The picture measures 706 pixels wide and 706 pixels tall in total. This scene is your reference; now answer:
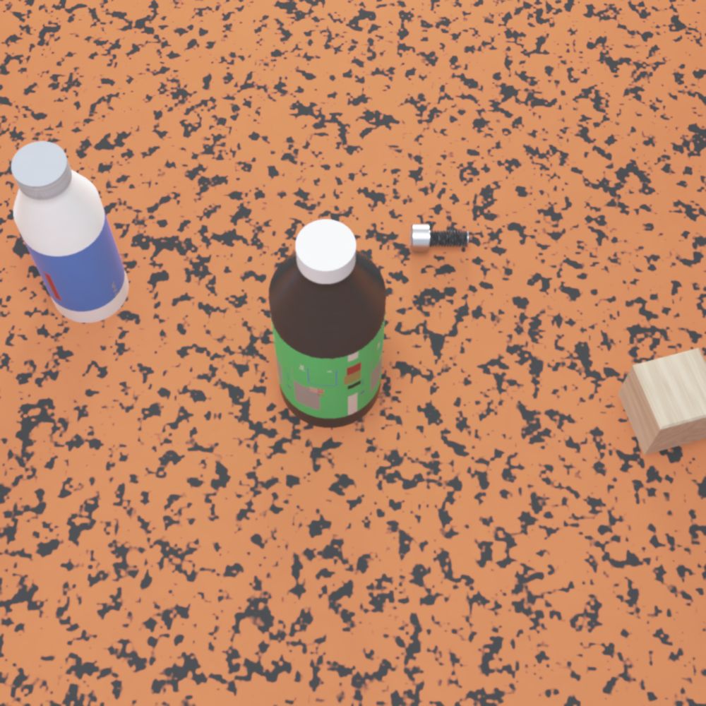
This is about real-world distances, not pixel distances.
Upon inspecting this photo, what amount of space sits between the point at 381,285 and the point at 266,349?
0.448ft

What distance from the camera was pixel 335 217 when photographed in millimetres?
762

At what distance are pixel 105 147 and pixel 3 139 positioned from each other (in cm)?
7.2

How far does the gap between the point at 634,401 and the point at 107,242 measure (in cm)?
32.9

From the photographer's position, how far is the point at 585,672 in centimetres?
62.8

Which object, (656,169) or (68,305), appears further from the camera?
(656,169)

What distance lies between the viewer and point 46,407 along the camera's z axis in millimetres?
699

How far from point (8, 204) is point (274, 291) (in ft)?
0.86

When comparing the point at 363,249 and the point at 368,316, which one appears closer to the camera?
the point at 368,316

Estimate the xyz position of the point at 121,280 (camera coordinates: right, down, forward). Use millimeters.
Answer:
(-146, -46, 716)

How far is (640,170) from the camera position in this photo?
780 millimetres

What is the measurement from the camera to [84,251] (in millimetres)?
657

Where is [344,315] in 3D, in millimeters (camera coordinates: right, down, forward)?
(-4, -19, 585)

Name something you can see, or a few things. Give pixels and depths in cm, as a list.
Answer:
- block [666, 400]: 65.5 cm
- bottle [328, 327]: 58.7 cm

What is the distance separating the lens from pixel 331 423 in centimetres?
68.6

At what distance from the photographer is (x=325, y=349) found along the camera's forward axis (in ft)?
1.96

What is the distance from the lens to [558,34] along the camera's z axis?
83.4cm
